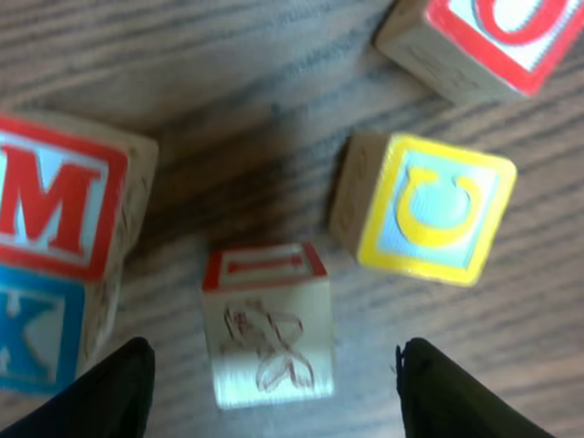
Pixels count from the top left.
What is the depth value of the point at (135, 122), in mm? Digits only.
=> 106
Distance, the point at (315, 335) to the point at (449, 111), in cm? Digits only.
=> 7.3
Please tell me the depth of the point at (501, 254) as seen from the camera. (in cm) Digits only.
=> 12.7
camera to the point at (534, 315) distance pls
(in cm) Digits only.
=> 13.4
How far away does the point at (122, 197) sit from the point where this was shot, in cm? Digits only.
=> 8.2
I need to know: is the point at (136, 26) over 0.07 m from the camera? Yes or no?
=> Yes.
